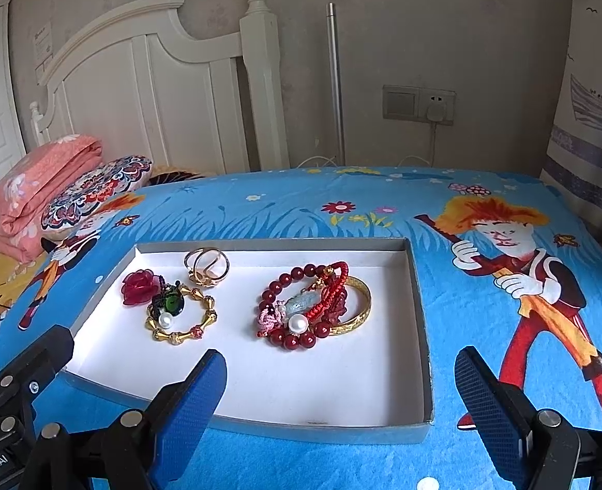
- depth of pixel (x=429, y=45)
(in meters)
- 0.59 meters
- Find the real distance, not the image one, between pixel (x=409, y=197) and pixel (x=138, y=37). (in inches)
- 39 inches
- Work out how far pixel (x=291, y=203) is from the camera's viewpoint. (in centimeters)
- 42 centimeters
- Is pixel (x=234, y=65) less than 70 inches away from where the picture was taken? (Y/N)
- Y
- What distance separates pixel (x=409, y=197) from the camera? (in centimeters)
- 40 centimeters
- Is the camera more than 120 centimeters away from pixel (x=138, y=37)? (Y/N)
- N
